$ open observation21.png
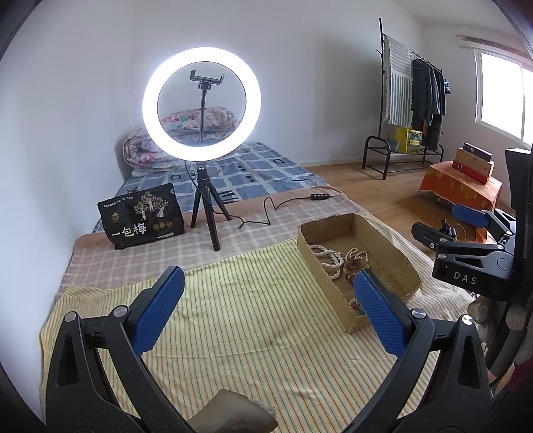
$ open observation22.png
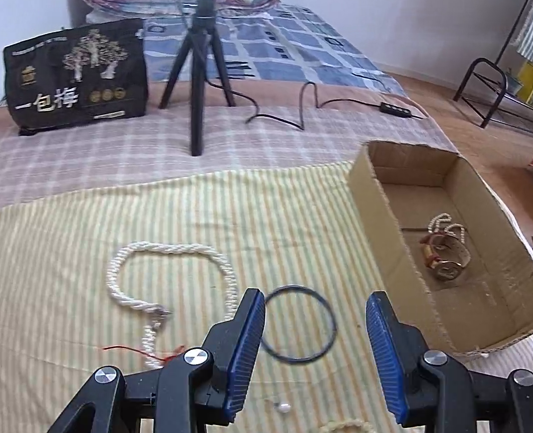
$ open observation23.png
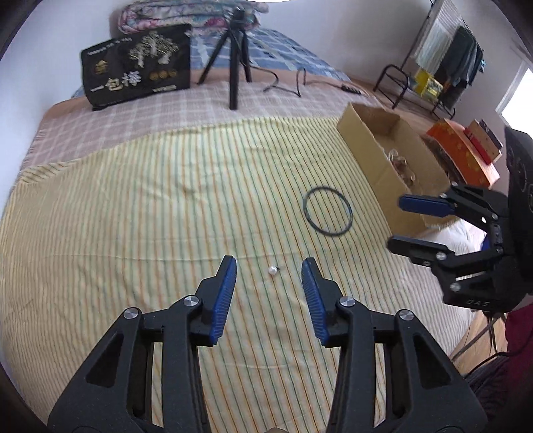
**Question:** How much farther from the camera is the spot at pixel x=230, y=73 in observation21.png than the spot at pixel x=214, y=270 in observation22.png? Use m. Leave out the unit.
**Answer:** 0.085

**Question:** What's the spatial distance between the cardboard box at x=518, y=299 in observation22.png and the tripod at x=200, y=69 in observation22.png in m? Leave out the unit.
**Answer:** 0.469

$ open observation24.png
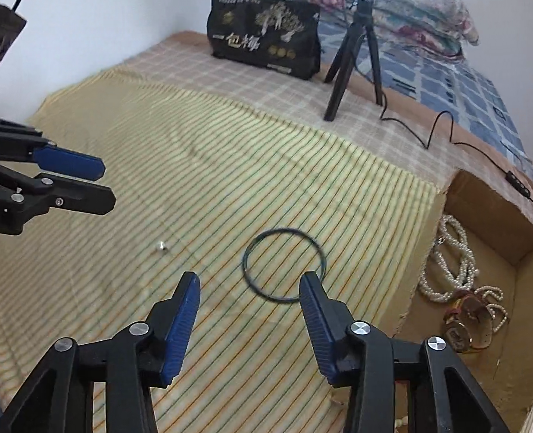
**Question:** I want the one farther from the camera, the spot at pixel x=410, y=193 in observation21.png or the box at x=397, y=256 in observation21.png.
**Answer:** spot at pixel x=410, y=193 in observation21.png

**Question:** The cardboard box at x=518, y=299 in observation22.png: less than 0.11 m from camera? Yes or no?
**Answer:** no

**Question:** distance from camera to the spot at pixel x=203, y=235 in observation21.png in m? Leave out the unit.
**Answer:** 0.531

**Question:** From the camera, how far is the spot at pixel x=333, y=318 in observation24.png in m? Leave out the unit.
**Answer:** 0.083

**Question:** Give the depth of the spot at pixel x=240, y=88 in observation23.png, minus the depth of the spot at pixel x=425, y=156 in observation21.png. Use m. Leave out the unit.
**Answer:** -1.999

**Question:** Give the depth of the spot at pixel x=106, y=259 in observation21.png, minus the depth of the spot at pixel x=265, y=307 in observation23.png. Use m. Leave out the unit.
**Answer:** 0.243

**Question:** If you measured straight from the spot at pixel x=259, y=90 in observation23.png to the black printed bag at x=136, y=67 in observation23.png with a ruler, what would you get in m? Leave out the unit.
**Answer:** 0.264

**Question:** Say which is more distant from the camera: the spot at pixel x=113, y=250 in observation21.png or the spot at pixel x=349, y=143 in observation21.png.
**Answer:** spot at pixel x=349, y=143 in observation21.png

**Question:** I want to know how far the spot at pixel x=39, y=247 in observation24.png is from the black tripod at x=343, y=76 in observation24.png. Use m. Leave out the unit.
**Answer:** 0.448

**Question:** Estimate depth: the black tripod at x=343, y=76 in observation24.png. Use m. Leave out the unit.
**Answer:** 0.336

